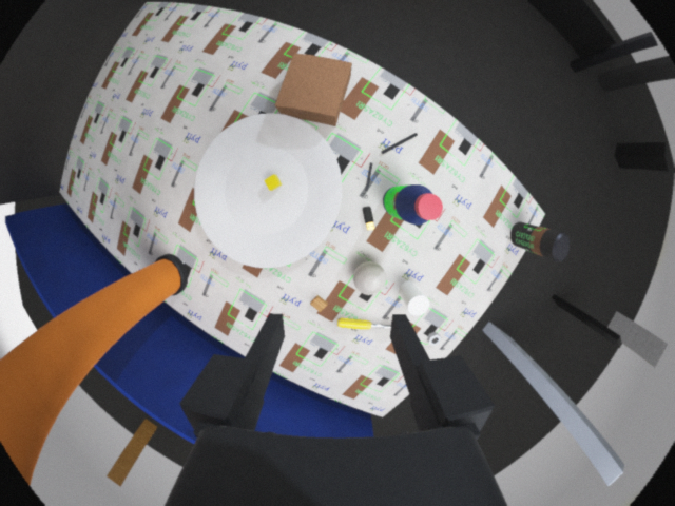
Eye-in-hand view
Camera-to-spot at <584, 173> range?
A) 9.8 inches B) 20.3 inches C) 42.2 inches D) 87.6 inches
C
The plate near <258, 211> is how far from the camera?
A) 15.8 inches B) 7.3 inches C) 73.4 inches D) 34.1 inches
A
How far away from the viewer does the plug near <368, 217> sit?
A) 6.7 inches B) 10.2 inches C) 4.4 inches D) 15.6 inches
D
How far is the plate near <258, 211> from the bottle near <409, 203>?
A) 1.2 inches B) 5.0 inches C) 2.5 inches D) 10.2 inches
D
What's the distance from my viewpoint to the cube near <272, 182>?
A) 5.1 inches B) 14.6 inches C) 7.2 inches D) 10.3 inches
B
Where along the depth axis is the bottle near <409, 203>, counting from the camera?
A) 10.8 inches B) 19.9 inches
A
